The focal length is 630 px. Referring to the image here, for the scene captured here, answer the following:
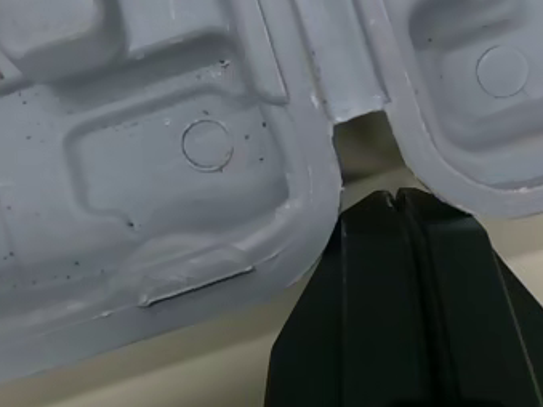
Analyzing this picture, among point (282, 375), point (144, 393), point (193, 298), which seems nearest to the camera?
point (282, 375)

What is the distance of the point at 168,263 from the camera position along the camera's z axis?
0.089 meters

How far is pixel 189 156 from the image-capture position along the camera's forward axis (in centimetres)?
9.9

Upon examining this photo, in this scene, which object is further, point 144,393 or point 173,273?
point 144,393

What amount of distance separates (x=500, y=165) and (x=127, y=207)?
2.24 inches

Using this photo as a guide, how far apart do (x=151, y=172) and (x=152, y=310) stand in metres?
0.023

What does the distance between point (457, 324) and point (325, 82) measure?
3.7cm

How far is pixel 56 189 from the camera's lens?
0.103 metres

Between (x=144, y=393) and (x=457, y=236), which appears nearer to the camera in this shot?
(x=457, y=236)

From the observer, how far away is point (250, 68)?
0.085 metres

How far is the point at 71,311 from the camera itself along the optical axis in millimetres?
91

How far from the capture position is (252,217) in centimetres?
9.2

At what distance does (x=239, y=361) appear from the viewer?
0.110 metres

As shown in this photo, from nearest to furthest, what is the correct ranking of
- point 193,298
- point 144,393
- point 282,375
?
point 282,375
point 193,298
point 144,393

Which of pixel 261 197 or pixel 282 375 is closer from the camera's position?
pixel 282 375

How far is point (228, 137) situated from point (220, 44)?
0.014m

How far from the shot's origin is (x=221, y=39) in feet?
0.302

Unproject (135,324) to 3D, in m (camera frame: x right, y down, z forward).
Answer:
(-0.018, 0.016, 0.089)

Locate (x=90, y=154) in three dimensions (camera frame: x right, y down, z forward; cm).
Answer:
(-2.8, -0.8, 10.2)

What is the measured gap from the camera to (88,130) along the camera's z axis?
102mm

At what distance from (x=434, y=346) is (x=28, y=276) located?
0.067 m

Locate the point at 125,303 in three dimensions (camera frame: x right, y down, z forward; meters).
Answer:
(-0.020, 0.014, 0.089)
